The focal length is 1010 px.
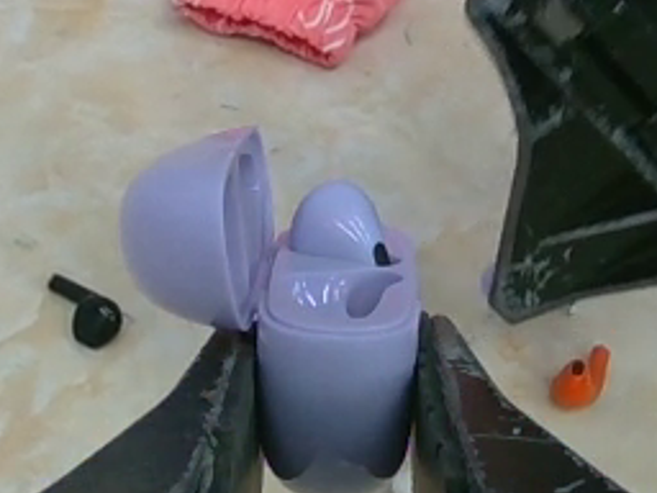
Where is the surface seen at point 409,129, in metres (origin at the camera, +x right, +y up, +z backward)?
(0.033, 0.049, -0.414)

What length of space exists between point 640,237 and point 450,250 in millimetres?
101

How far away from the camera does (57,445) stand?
0.960ft

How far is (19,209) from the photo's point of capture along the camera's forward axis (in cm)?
35.2

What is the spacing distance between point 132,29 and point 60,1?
3.7 cm

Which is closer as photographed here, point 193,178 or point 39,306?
point 193,178

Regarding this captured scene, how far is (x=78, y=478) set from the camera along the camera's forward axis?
9.0 centimetres

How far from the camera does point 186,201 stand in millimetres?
121

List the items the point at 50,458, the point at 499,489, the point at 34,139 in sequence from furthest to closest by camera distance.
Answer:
the point at 34,139, the point at 50,458, the point at 499,489

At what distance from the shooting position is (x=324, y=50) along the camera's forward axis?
424 millimetres

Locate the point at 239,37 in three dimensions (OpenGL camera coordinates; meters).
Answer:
(-0.039, 0.092, -0.439)

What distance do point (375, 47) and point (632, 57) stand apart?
0.234 meters

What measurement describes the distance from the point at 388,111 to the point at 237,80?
0.212 ft

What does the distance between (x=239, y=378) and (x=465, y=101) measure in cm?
33.0

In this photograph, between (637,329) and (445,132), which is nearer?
(637,329)

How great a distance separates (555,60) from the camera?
23.3 cm

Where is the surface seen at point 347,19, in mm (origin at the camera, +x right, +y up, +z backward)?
(8, 98, -430)

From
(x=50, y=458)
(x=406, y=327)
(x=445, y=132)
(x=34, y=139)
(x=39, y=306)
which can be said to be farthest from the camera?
(x=445, y=132)

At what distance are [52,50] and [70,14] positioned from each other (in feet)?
0.089

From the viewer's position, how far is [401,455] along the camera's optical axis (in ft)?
0.416

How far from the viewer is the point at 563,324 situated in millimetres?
352

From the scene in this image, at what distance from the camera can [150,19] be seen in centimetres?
44.0

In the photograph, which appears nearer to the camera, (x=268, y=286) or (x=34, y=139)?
(x=268, y=286)
